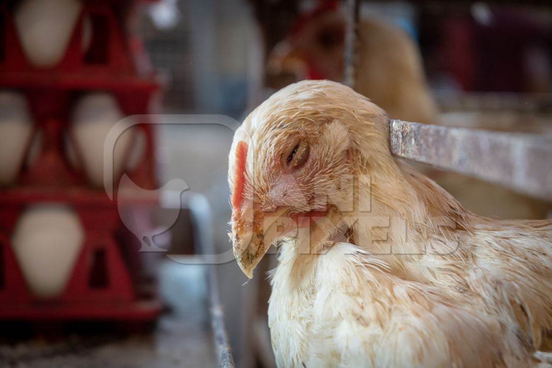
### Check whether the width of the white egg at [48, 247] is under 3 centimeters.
Nope

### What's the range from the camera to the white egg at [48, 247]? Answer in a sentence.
It's 44.3 centimeters away.

